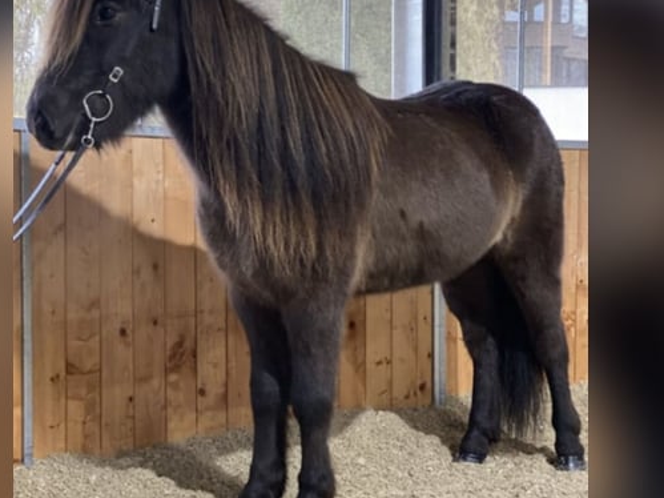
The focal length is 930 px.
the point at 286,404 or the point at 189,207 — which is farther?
the point at 189,207

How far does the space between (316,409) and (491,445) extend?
1.19m

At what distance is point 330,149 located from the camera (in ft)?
8.44

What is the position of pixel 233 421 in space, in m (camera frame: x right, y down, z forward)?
(-0.38, 0.67, 3.61)

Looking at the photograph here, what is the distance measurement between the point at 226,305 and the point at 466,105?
116 cm

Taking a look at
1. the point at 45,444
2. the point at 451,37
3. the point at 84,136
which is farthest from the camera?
the point at 451,37

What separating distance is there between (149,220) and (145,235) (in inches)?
2.3

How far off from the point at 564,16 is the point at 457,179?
80.6 inches

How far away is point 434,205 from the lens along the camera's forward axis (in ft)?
9.66

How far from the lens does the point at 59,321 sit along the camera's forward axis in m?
3.11

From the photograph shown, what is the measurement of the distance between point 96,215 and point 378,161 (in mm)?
1050

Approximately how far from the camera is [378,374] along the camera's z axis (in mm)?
4024

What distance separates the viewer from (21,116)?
10.8ft

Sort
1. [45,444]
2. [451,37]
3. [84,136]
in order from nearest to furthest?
[84,136] < [45,444] < [451,37]

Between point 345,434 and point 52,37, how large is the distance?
1.93 m

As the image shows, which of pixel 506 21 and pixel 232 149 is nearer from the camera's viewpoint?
pixel 232 149

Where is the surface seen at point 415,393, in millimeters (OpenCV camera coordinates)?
(369, 636, 4140)

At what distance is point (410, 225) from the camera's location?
288 centimetres

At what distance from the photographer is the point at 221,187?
8.02 feet

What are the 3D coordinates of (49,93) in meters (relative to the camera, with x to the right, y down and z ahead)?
(-0.71, -0.39, 2.34)

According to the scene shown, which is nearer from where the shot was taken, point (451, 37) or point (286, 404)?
point (286, 404)

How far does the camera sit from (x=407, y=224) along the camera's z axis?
2.88 metres

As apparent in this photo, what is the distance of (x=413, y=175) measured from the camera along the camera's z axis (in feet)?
9.53
